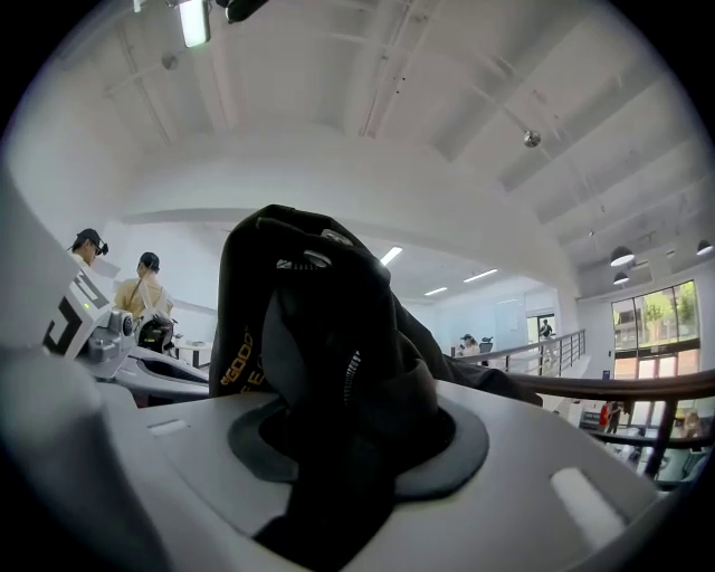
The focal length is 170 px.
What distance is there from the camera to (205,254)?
3010 millimetres

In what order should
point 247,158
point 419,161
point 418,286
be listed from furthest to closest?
point 418,286, point 419,161, point 247,158

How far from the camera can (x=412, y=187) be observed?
1634 mm

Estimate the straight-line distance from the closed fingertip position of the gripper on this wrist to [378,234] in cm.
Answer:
158.5

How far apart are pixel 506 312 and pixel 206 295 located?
26.434ft

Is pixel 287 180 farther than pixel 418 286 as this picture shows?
No

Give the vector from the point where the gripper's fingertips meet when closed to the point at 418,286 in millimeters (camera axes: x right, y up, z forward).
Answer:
(2523, 176, 6642)

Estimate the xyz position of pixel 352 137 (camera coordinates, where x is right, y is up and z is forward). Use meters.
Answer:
(-0.056, 1.750, 1.568)

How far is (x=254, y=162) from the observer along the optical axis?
1.247 meters

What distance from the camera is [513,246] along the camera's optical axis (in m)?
2.019

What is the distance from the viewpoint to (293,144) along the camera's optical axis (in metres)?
1.375

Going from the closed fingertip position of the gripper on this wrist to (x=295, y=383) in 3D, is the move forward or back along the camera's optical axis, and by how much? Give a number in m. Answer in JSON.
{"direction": "back", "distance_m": 0.032}

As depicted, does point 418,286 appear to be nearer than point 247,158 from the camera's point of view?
No

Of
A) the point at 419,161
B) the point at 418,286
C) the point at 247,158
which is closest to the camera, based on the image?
the point at 247,158

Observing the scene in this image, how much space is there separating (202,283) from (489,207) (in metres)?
5.682

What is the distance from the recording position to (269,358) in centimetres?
7.7

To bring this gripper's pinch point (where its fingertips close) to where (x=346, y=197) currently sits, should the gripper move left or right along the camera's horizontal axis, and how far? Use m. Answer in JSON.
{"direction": "left", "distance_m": 0.087}

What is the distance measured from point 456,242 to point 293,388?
6.570ft

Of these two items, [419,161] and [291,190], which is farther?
[419,161]

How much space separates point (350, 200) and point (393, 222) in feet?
1.455

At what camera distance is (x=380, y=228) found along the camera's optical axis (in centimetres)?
147.4

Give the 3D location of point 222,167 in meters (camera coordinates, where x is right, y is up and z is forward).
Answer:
(-1.304, 1.190, 1.166)

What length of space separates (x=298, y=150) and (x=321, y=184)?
0.540m

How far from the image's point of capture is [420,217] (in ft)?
5.169

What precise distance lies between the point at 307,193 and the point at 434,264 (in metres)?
5.005

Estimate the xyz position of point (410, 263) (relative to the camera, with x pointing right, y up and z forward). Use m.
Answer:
(1.756, 0.874, 5.410)

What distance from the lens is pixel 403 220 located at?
4.960 feet
